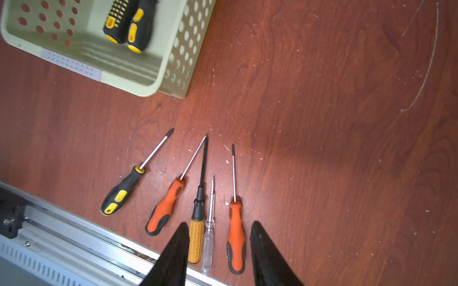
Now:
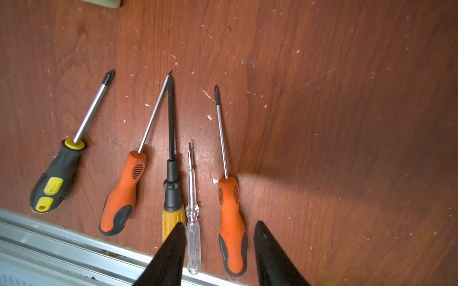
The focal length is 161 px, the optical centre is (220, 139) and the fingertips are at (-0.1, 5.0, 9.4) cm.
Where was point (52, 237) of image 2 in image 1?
[98, 237]
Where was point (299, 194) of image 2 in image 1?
[281, 217]
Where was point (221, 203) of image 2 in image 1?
[230, 218]
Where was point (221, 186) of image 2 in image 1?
[231, 206]
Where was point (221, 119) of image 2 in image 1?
[234, 163]
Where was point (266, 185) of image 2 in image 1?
[260, 209]
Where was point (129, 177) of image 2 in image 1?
[173, 194]
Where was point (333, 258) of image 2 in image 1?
[307, 270]
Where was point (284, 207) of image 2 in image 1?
[272, 227]
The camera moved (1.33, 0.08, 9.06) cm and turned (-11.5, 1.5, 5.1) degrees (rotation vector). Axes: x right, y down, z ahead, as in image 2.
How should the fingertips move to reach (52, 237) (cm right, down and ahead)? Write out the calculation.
In image 1: (98, 237)
Lens distortion: small
Without the rotation = (98, 237) rotated by (11.5, -1.5, -5.1) degrees = (111, 208)
Shift in x = 111 - 52 = 59 px
Pixels from centre = 111 - 220 = -109 px
Depth = (focal length * move right - pixels from centre * move ahead) / shift = (161 * 1.33 - (-109) * 9.06) / 59 = (214.13 - (-987.54)) / 59 = 1201.67 / 59 = 20.4 cm
Right of the camera ~ -21.3 cm
Down from the camera ~ 11.8 cm
From the fingertips = (right, down, depth) - fingertips = (-21.3, 11.8, 20.4) - (-0.1, 5.0, 9.4) = (-21.2, 6.8, 11.0) cm
Between the fingers? no
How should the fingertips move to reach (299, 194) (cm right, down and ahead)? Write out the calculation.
In image 1: (281, 217)
Lens distortion: small
Without the rotation = (281, 217) rotated by (11.5, -1.5, -5.1) degrees = (277, 175)
Shift in x = 277 - 299 = -22 px
Pixels from centre = 277 - 220 = 57 px
Depth = (focal length * move right - pixels from centre * move ahead) / shift = (161 * 1.33 - 57 * 9.06) / (-22) = (214.13 - 516.42) / (-22) = -302.29 / (-22) = 13.7 cm
Right of the camera ~ 6.7 cm
Down from the camera ~ 4.4 cm
From the fingertips = (right, down, depth) - fingertips = (6.7, 4.4, 13.7) - (-0.1, 5.0, 9.4) = (6.8, -0.6, 4.3) cm
Between the fingers? no
